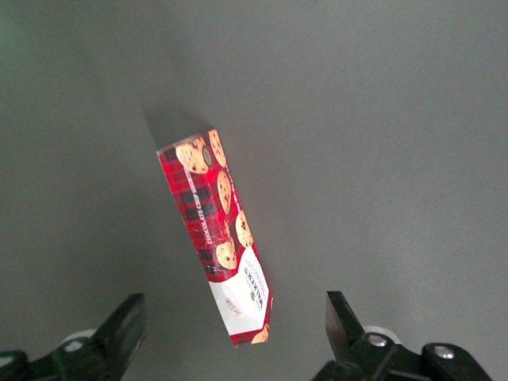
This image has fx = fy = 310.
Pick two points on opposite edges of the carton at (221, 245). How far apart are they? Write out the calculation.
Actual span ~ 23.2 cm
Edges: (186, 139), (255, 343)
Apparent span = sqrt((255 - 186)**2 + (343 - 139)**2) = 215 px
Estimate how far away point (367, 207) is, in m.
0.377
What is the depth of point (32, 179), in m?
0.396
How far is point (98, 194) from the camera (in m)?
0.396
